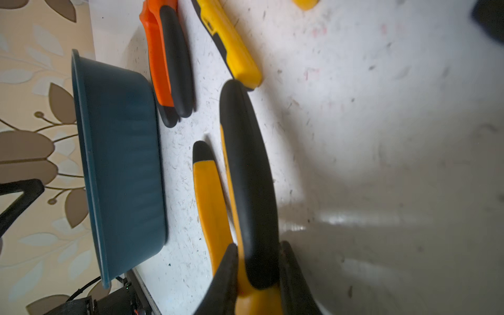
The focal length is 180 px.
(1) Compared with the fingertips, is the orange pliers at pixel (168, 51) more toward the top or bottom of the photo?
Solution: top
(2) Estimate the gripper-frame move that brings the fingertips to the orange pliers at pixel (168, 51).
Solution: left 7.2 centimetres / up 9.4 centimetres / forward 9.1 centimetres
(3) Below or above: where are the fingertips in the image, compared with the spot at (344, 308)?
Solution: above
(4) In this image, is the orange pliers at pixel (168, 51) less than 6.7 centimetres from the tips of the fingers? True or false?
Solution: false
